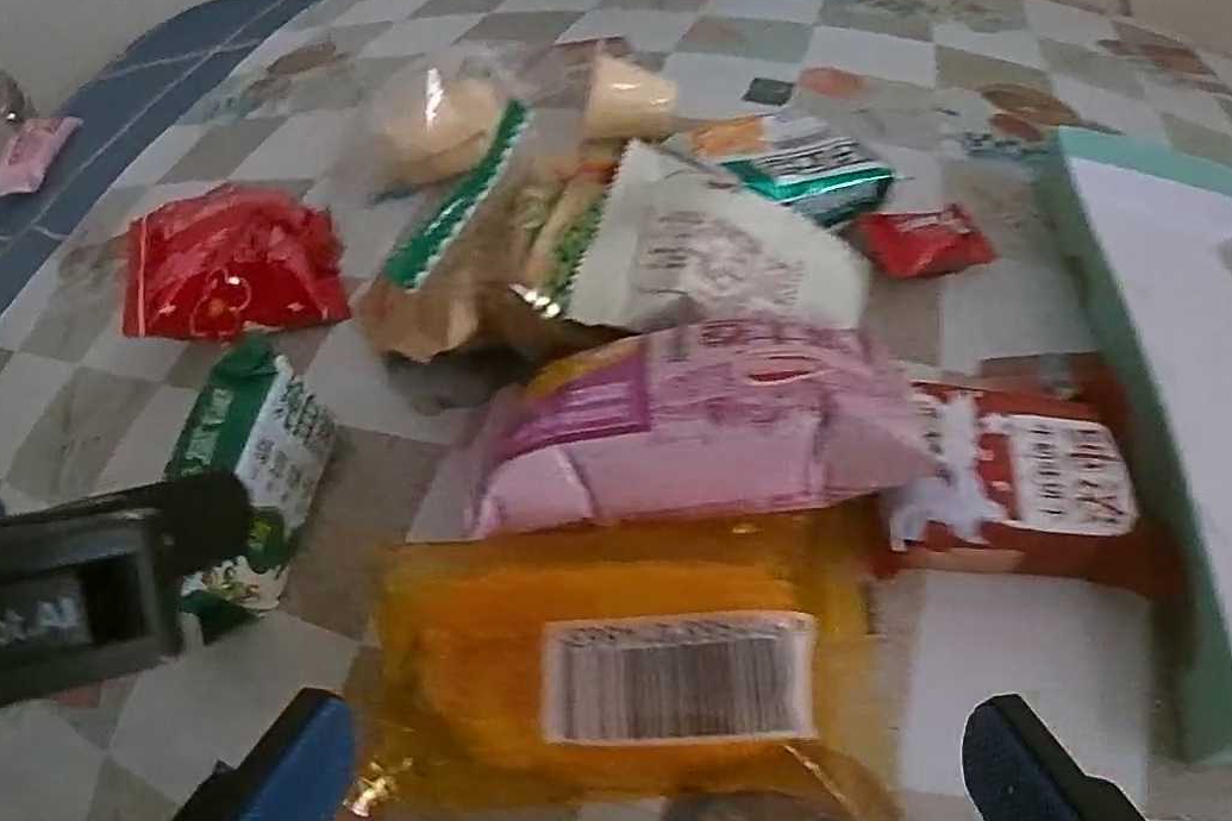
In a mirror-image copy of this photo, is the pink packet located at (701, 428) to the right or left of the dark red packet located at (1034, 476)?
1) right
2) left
1
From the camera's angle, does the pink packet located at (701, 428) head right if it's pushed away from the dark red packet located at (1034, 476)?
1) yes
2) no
2
